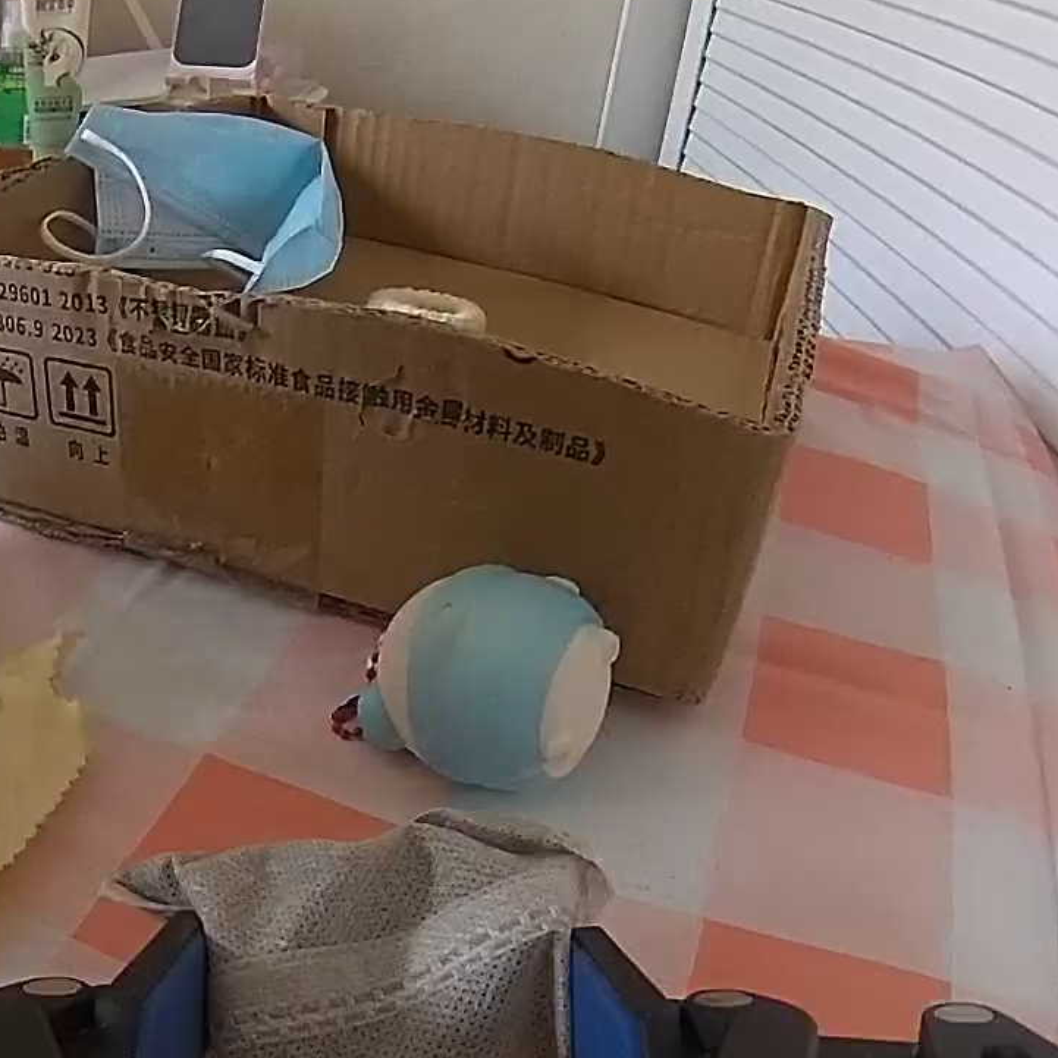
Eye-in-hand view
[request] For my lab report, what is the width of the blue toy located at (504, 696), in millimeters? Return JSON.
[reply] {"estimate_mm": 48}
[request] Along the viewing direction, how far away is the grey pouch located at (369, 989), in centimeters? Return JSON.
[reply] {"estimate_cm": 13.1}
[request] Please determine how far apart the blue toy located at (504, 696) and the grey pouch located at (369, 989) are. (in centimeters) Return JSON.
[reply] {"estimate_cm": 9.0}
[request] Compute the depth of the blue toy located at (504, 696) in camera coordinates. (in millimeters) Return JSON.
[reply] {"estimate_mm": 210}
